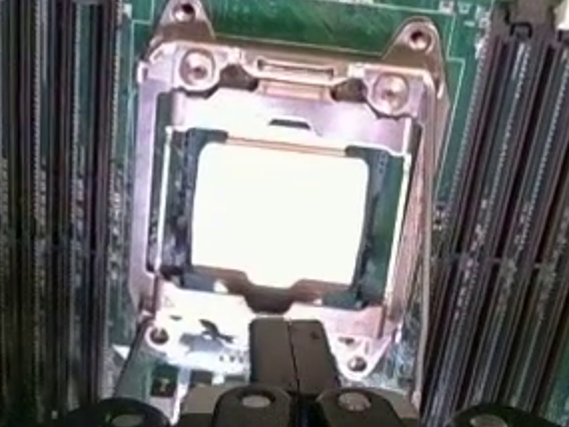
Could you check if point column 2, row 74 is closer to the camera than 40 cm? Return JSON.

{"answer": true}

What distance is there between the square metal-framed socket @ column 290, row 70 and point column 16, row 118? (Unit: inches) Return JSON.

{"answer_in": 2.8}

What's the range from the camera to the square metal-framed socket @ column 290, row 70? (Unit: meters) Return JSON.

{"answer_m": 0.187}

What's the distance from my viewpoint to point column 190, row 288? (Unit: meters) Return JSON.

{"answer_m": 0.213}

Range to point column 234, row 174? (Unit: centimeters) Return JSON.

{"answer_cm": 19.7}

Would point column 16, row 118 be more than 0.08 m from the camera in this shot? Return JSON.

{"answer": true}

